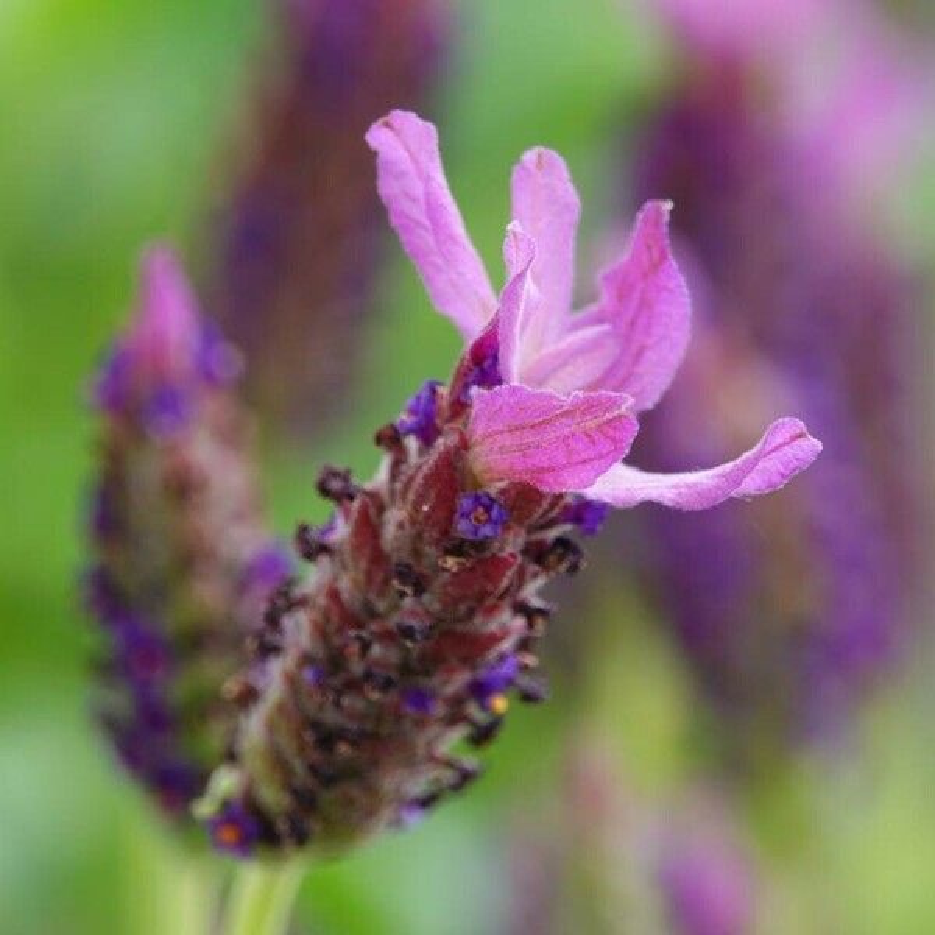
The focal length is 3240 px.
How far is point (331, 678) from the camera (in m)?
0.21
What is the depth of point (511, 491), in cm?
20.1
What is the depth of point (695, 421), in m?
0.32
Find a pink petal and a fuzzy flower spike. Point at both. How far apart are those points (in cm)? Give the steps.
Pink petal: pixel (714, 480), depth: about 19.3 cm
Fuzzy flower spike: pixel (460, 518), depth: about 20.0 cm
Difference across the image: about 1.5 cm
Depth difference = 20.0 - 19.3 = 0.7 cm
Total distance = sqrt(difference across the image^2 + depth difference^2) = sqrt(1.5^2 + 0.7^2) = 1.7 cm
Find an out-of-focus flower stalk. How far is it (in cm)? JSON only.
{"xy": [172, 538], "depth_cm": 25.3}
